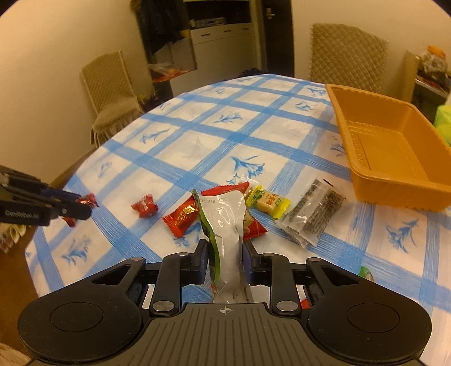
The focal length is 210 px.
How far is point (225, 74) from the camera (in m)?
2.476
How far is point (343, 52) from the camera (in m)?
0.799
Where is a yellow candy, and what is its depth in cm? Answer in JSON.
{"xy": [268, 200], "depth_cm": 23.4}
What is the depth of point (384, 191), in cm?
18.8
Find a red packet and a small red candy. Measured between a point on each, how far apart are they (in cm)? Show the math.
Red packet: pixel (182, 215), depth ~ 23.0 cm
Small red candy: pixel (145, 206), depth ~ 24.6 cm
Offset across the image ~ 5.1 cm
Depth offset = 24.6 - 23.0 = 1.6 cm
Straight-line distance = sqrt(offset across the image**2 + depth offset**2) = sqrt(5.1**2 + 1.6**2) = 5.3 cm
